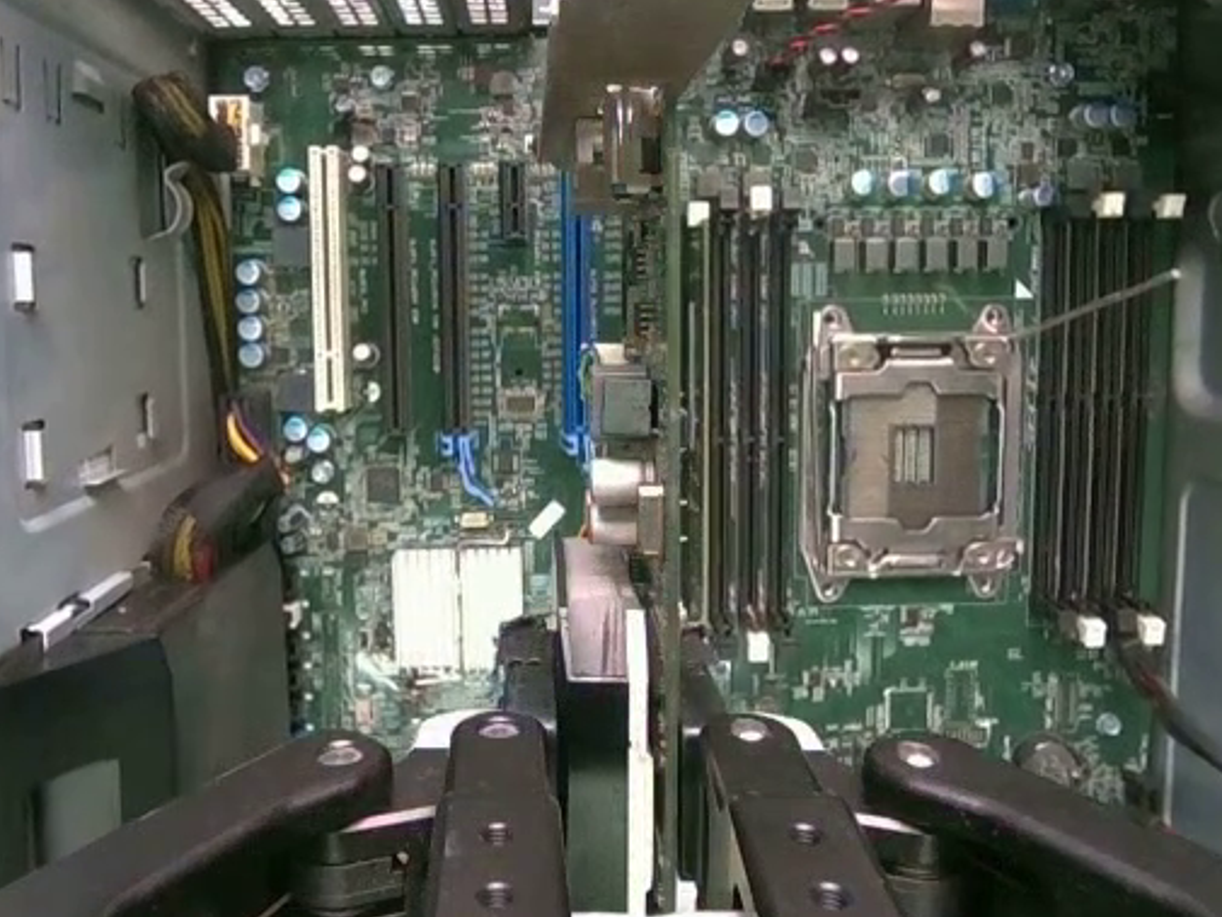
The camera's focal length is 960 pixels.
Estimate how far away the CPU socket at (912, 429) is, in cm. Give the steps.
Physical span ≈ 8.3 cm
Endpoints: (912, 337), (912, 577)
Span in the image = 577 - 337 = 240 px
Distance from the camera = focal length * physical span / span in the image = 960 * 8.3 / 240 = 33.2 cm
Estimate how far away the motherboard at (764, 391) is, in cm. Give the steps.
Physical span ≈ 30.7 cm
Endpoints: (271, 409), (1163, 377)
Span in the image = sqrt((1163 - 271)^2 + (409 - 377)^2) = 893 px
Distance from the camera = focal length * physical span / span in the image = 960 * 30.7 / 893 = 33.0 cm
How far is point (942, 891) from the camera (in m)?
0.098
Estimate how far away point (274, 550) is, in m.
0.304
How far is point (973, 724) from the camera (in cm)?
33.7
